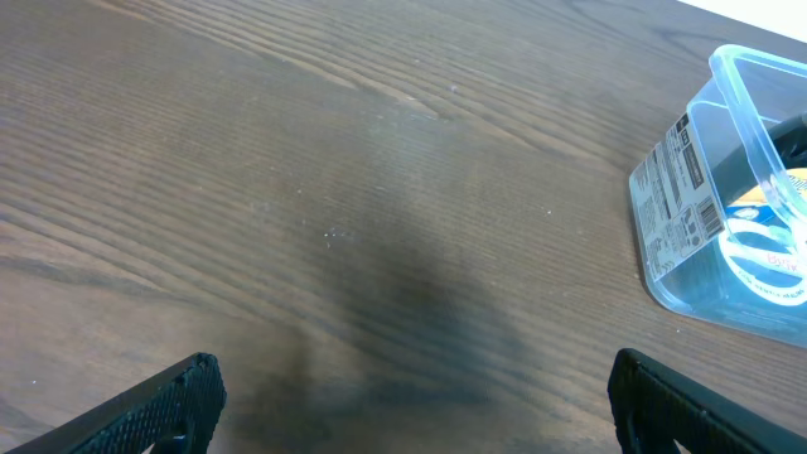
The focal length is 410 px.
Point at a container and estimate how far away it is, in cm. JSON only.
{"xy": [719, 182], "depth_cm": 20.1}
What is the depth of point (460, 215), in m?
0.254
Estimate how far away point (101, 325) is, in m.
0.182
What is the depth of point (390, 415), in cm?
18.5
